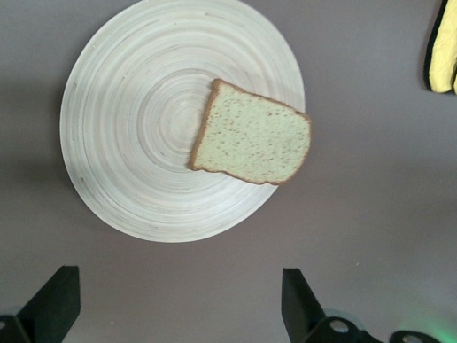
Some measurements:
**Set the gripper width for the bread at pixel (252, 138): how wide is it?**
Around 14.2 cm across.

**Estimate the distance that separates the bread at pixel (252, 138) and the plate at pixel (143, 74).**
The distance is about 15.3 cm.

